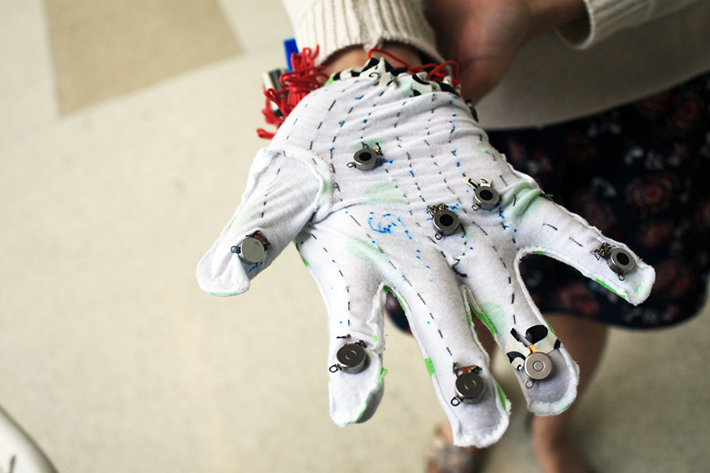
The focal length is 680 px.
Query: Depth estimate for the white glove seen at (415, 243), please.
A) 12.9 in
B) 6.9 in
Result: A
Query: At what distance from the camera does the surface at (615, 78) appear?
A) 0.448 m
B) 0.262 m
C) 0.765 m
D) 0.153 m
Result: A
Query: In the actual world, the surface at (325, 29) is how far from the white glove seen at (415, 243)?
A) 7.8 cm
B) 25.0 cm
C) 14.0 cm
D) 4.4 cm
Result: C
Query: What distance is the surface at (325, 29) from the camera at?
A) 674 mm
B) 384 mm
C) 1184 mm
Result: B
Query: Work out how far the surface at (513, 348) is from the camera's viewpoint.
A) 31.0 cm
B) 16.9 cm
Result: A
